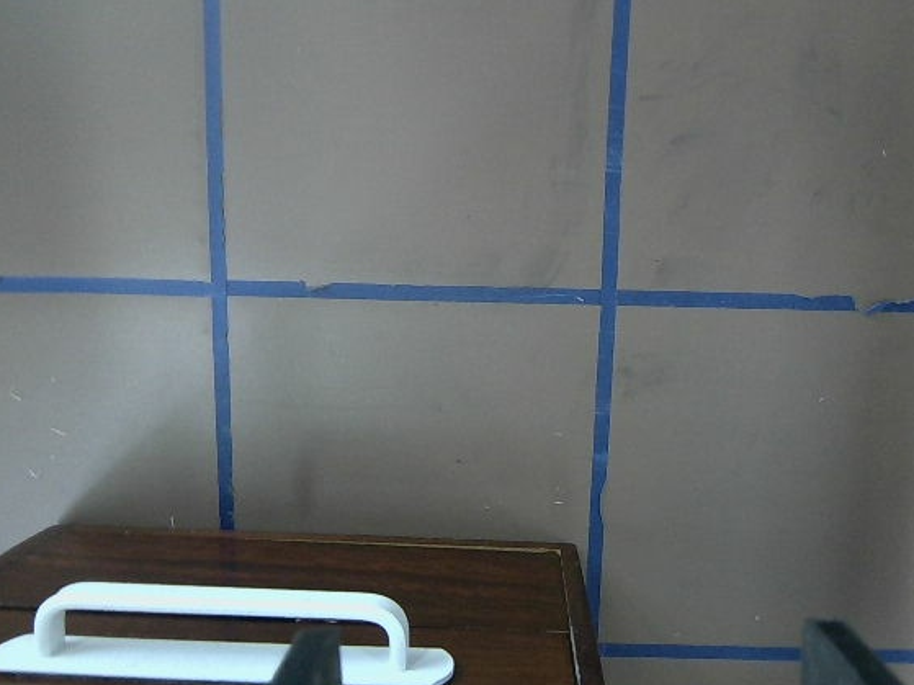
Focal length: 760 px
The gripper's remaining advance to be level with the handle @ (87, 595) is 17.5 cm.
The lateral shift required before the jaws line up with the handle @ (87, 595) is 20.3 cm to the left.
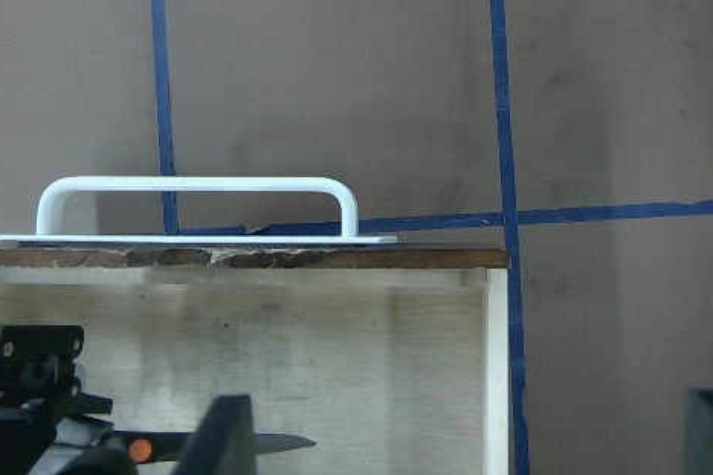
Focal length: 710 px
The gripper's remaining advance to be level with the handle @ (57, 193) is 21.5 cm.
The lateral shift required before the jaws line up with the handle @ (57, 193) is 19.9 cm to the left.
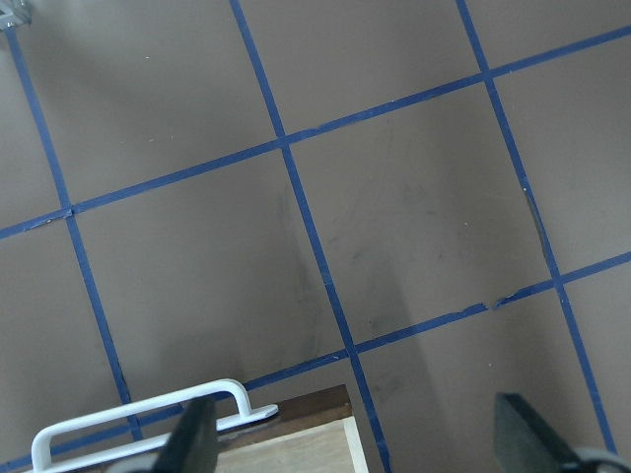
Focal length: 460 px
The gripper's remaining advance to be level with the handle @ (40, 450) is 17.6 cm.
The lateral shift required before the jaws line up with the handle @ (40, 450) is 22.4 cm to the left.
